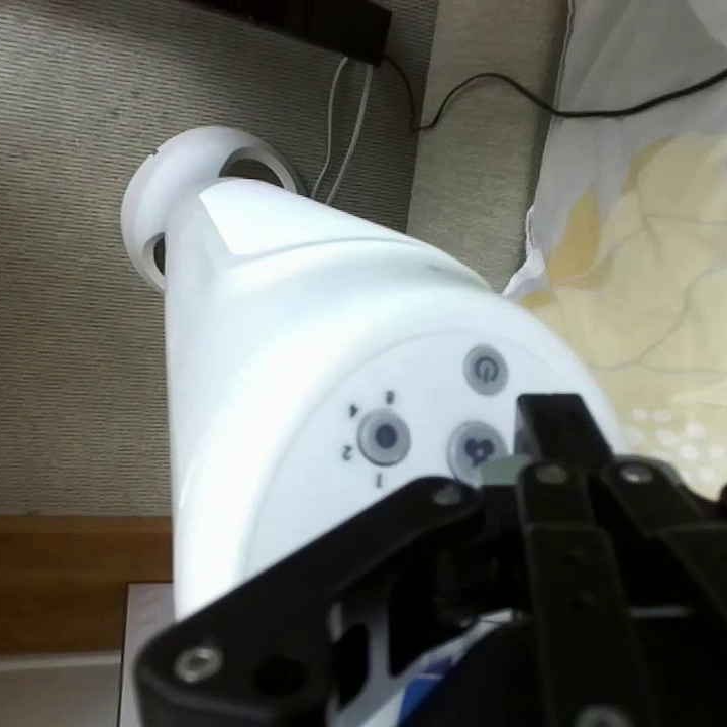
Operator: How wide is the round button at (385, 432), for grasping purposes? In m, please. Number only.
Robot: 0.012
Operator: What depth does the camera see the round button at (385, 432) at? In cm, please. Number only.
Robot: 16.7
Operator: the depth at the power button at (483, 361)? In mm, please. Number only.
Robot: 180
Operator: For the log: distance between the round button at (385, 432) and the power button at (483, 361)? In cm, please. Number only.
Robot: 3.1
